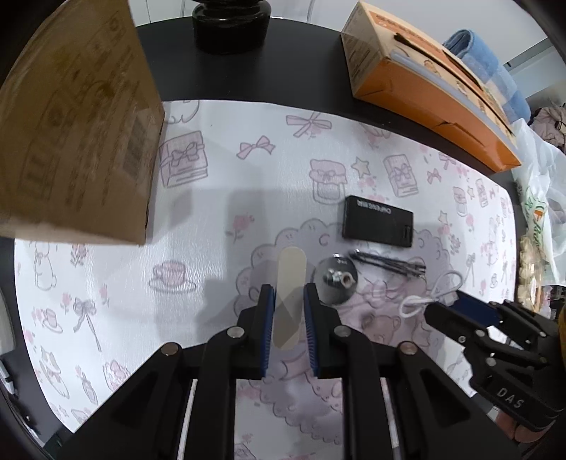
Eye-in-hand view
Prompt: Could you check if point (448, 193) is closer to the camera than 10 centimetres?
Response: no

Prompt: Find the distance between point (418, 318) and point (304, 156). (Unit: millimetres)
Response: 181 millimetres

